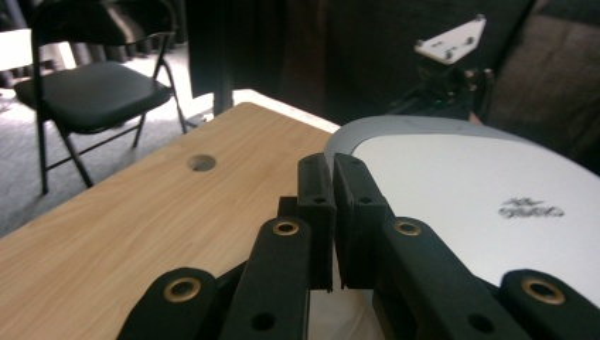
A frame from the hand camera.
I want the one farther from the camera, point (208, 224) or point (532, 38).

Point (532, 38).

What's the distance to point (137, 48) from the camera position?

2.23 m.

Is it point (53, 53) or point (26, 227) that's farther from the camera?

Point (53, 53).

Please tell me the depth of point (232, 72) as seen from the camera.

1.58 m.

